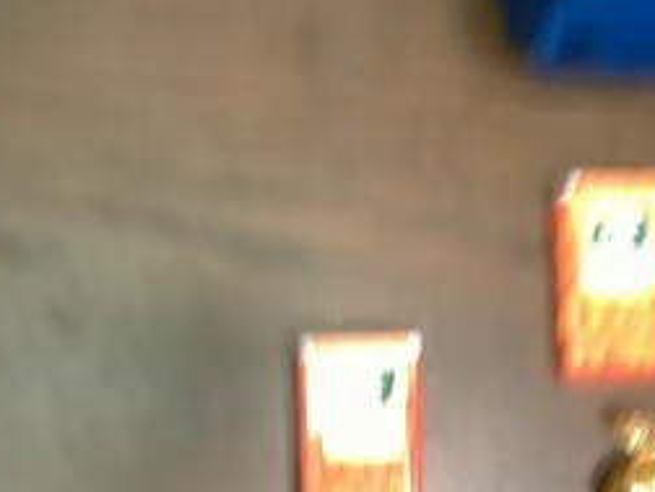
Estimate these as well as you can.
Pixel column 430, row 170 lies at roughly 286 mm from the camera.
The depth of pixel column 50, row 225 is 267 mm.
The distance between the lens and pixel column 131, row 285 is 267 mm.
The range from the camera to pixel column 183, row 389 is 264 mm.
